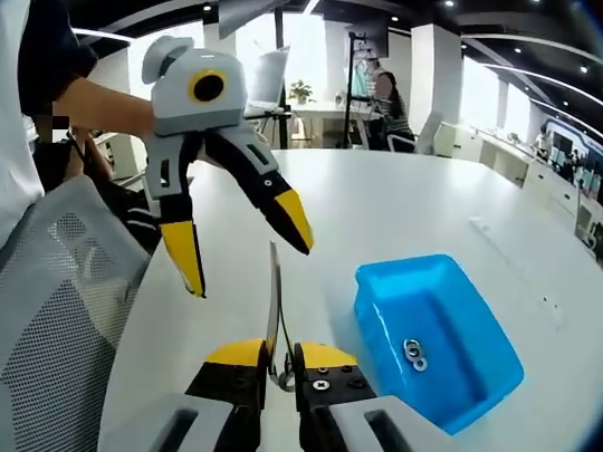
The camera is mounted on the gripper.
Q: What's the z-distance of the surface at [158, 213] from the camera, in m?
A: roughly 0.13 metres
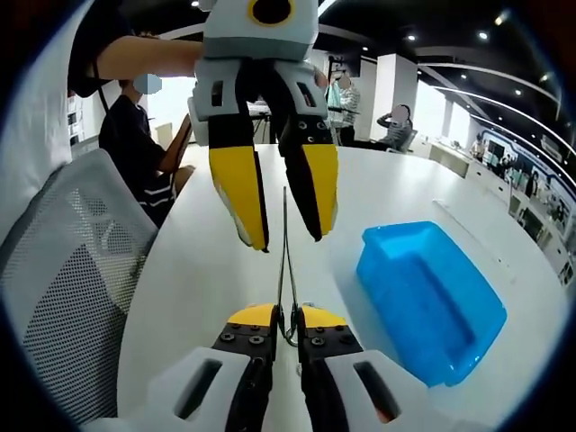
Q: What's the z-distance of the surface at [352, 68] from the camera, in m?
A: roughly 1.28 metres
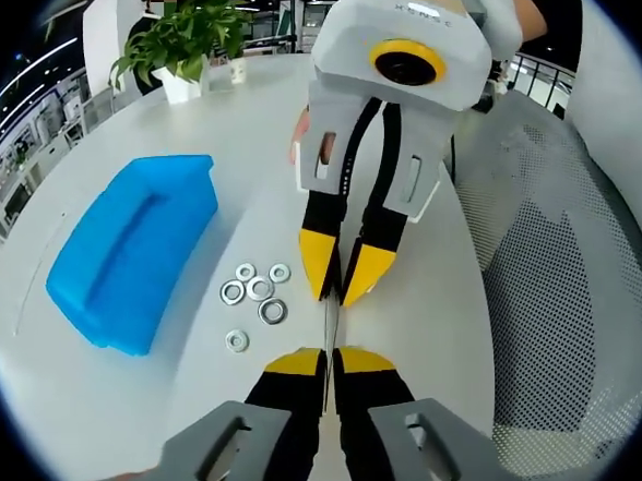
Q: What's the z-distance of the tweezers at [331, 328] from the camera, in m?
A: roughly 0.14 metres
